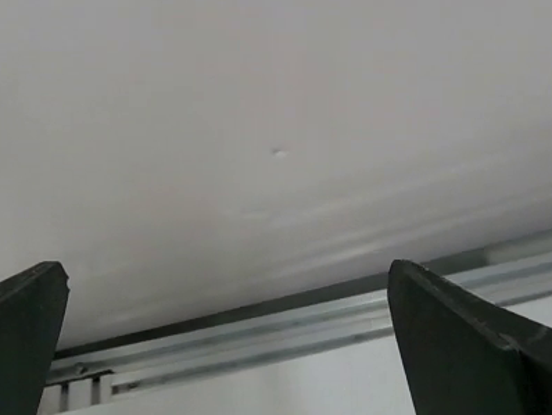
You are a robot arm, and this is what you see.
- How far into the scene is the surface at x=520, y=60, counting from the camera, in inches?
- The camera is 13.8 in from the surface at x=520, y=60.
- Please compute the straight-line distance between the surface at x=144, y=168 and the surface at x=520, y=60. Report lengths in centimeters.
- It comes to 25.1 cm.
